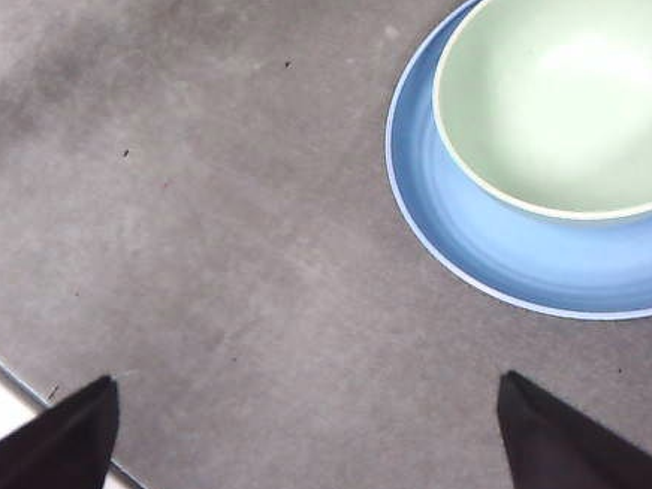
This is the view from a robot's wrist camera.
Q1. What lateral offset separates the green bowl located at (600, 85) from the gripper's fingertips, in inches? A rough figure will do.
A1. 6 in to the right, more or less.

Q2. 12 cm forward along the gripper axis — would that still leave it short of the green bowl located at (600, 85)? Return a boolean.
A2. True

